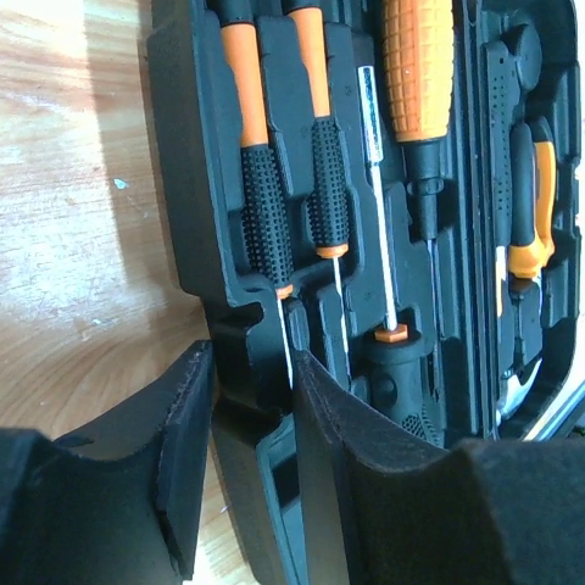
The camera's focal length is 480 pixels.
If the picture were flipped upside down, would the black-and-orange screwdriver at (266, 224) be above the ribbed orange handle at (418, 24)?
Yes
Sweeping the ribbed orange handle at (418, 24) away from the black-and-orange screwdriver at (266, 224) means moving it which way in the image, right or left?
Right
Would turning the camera right reduce the error in centring the tool case at (494, 334)?
Yes
Suppose the ribbed orange handle at (418, 24) leans over sideways onto the black-and-orange screwdriver at (266, 224). Which side of the ribbed orange handle at (418, 24) should be propped, left or right, camera's view?
Left
